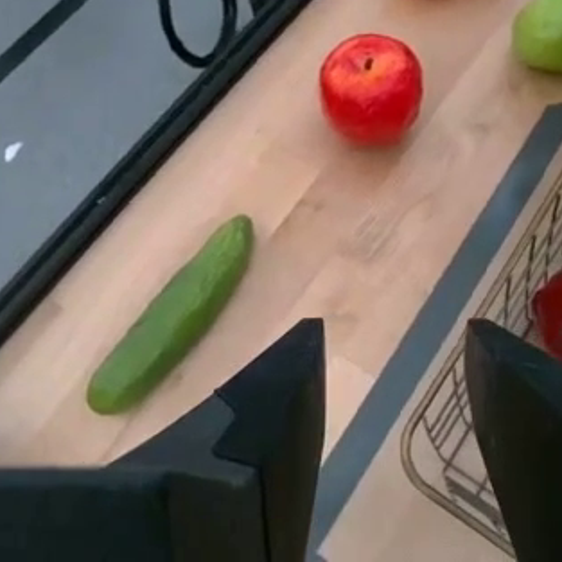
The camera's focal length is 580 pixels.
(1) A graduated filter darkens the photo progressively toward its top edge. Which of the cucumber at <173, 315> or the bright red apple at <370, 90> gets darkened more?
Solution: the bright red apple
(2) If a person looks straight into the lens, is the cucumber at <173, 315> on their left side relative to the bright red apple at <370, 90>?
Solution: no
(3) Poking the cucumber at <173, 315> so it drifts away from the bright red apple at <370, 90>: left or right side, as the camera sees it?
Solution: right
